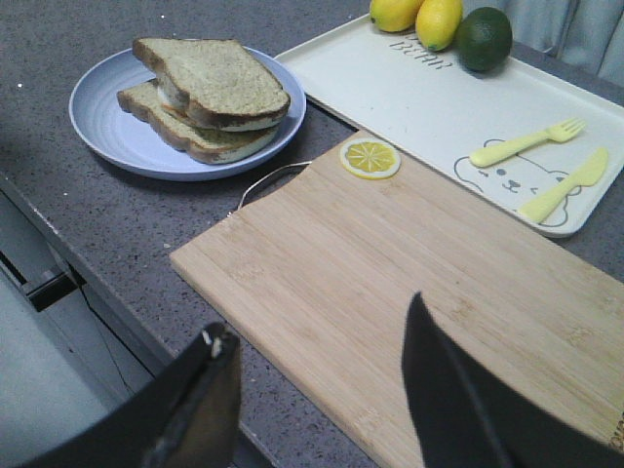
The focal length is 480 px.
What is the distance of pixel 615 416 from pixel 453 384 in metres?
0.298

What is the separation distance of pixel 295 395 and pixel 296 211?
152 millimetres

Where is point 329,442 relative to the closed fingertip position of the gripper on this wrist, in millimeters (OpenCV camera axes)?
(9, 103, 181)

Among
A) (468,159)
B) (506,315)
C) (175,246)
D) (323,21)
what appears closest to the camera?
(506,315)

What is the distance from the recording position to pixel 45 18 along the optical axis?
24.29 inches

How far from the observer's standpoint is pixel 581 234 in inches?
17.34

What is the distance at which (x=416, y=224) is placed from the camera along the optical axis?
407 mm

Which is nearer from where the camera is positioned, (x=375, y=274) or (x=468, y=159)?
(x=375, y=274)

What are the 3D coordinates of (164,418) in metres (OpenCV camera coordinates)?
(-0.022, 0.030, 0.074)

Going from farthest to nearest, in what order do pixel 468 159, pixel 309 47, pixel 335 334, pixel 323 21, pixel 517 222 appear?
pixel 323 21 > pixel 309 47 > pixel 468 159 > pixel 517 222 > pixel 335 334

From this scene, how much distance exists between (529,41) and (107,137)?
58.5 centimetres

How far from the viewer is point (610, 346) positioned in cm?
34.2

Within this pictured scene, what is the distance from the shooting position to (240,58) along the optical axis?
494mm

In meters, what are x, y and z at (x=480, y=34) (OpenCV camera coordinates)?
(0.204, -0.224, 0.576)

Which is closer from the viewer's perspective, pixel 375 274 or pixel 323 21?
pixel 375 274

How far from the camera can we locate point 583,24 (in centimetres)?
62.7

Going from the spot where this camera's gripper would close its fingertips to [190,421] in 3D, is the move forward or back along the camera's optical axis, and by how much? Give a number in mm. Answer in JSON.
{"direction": "back", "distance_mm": 41}

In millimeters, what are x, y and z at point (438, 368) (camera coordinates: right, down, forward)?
(23, 26, 87)

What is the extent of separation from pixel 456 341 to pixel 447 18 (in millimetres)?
442

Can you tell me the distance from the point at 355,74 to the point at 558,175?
25.6cm

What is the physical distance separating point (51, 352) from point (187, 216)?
2.972 ft

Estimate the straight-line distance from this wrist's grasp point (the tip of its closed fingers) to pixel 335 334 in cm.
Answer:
21.9

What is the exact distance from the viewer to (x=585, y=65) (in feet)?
2.140

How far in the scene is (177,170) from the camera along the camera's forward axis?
0.443m

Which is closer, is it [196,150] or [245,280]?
[245,280]

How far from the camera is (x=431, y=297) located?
35.7 centimetres

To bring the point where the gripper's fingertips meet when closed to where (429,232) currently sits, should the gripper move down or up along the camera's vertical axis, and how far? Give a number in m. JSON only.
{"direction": "up", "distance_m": 0.024}
